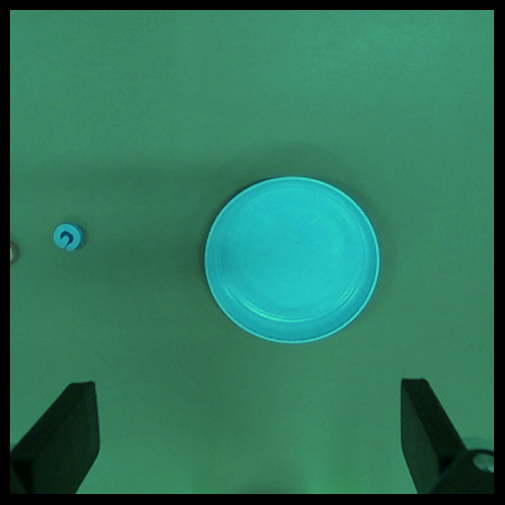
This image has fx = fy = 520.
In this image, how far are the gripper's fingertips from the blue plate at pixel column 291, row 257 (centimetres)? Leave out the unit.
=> 44.0
